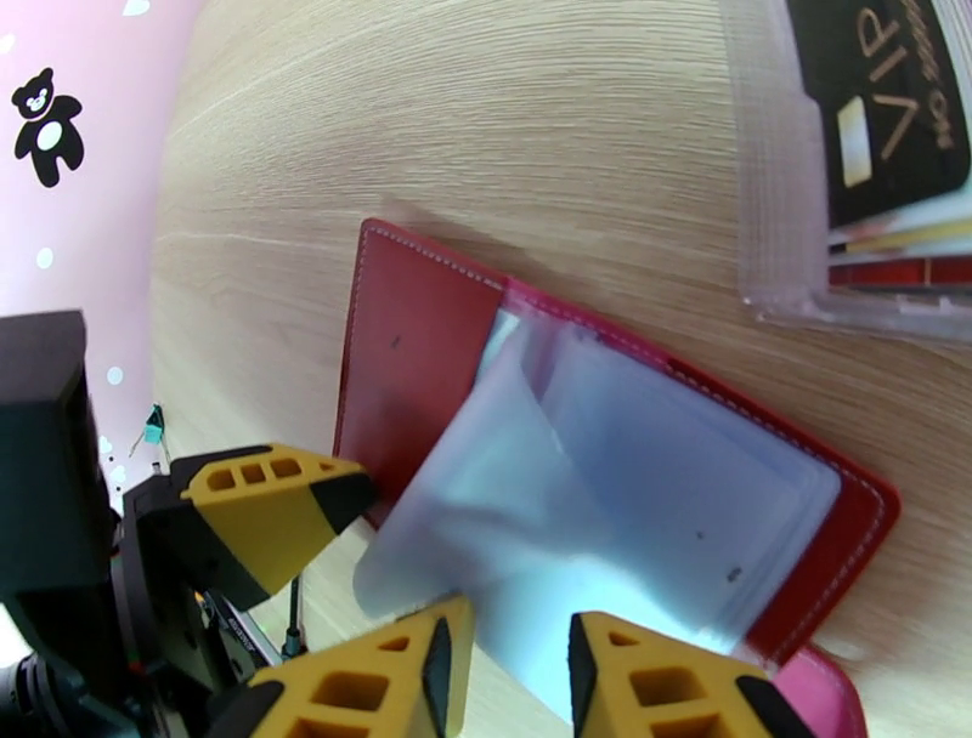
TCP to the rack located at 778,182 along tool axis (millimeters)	33
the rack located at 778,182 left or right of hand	right
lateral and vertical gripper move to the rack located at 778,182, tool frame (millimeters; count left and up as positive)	(-51, +81)
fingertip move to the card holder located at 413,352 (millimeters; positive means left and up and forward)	(+29, +23, +81)
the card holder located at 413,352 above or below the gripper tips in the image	above
